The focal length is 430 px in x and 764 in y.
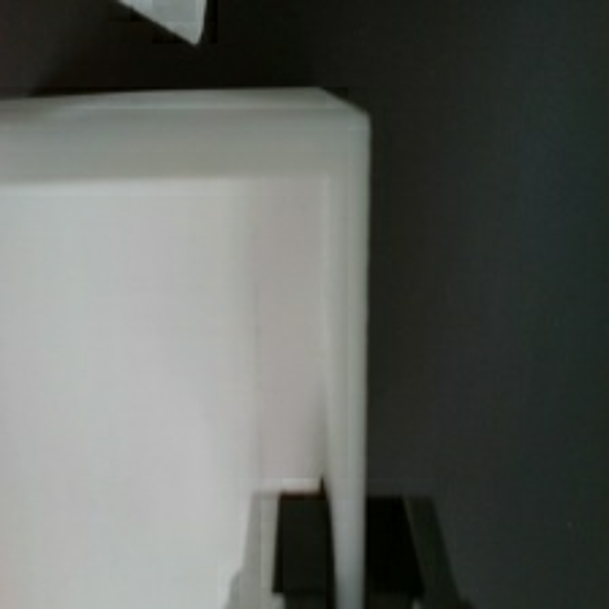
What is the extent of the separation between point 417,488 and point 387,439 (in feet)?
0.068

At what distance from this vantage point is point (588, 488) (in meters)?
0.208

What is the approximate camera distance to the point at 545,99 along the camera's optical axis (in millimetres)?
179

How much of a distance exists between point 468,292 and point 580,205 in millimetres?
51

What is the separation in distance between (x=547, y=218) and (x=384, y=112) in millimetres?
77

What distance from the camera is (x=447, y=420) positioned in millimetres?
199

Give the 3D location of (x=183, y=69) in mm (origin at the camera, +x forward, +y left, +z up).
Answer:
(169, 49, 51)

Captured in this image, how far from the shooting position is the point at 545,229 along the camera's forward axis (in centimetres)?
18.7

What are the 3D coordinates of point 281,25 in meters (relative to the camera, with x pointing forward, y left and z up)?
(0.169, 0.011, 0.060)

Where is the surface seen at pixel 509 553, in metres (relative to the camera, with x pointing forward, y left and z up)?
(0.211, -0.098, -0.070)

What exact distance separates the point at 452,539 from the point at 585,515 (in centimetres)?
6.6

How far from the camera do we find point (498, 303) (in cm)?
19.1

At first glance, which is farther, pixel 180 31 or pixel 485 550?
pixel 485 550

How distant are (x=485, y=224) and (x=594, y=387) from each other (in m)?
0.071

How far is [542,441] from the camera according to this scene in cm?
20.3

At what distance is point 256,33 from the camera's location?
169 millimetres

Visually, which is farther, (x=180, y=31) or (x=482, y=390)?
(x=482, y=390)

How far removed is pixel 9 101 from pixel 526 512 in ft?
0.785

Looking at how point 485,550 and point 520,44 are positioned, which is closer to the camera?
point 520,44

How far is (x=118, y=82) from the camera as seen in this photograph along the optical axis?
16.9 centimetres

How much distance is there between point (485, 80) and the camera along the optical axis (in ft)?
0.579
